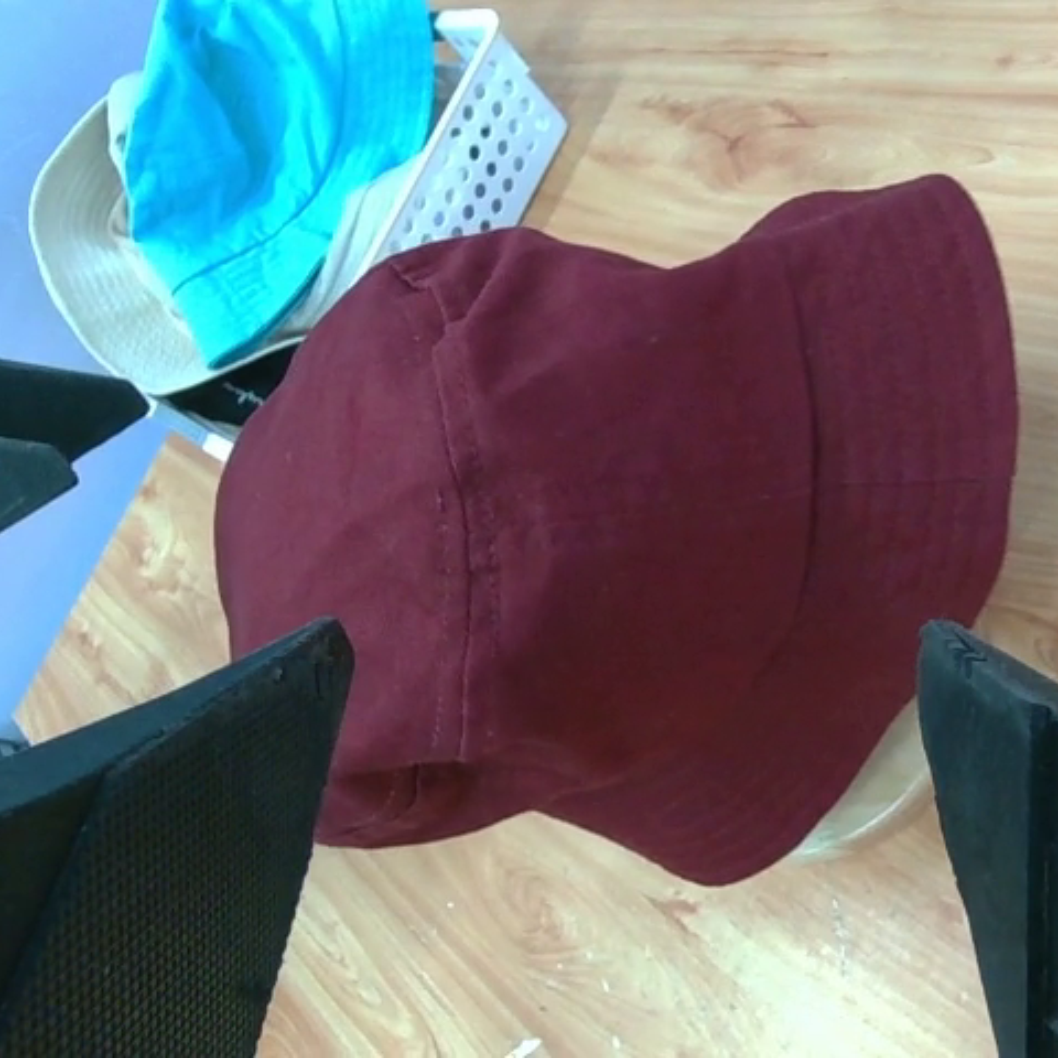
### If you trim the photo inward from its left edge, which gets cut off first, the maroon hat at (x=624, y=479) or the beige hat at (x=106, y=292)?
the beige hat

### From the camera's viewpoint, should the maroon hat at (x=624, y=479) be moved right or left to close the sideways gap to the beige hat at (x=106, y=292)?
left

